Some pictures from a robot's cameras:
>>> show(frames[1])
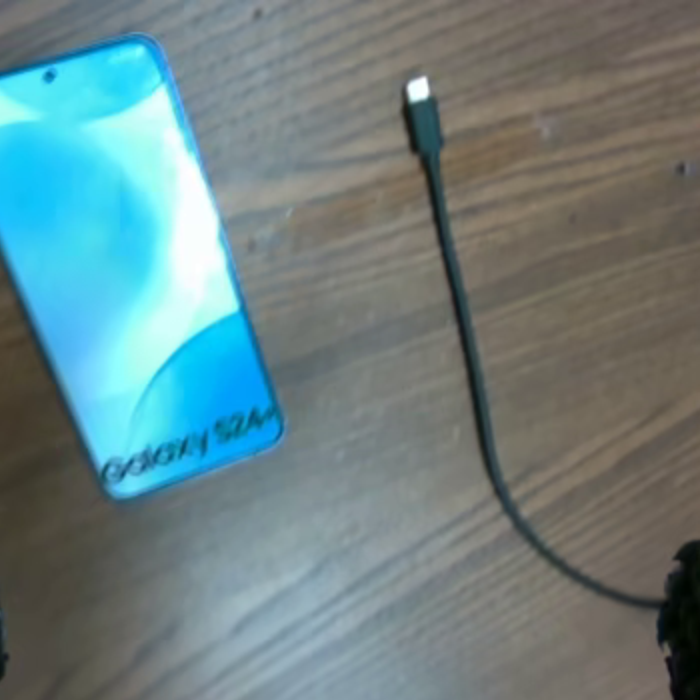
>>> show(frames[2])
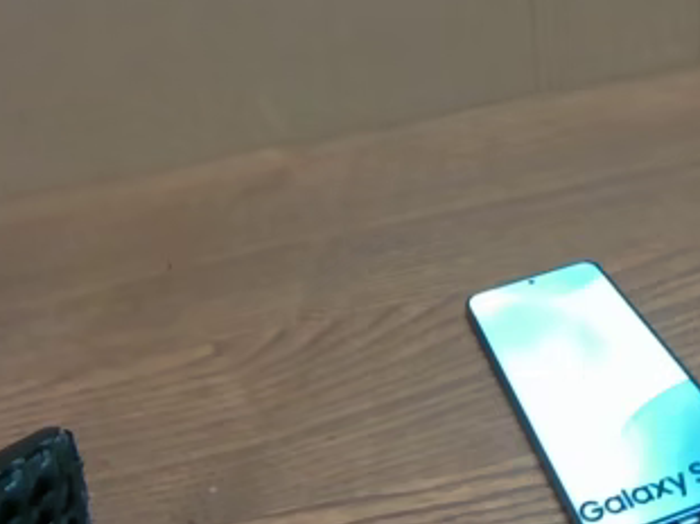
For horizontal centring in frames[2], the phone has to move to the left.
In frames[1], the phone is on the left.
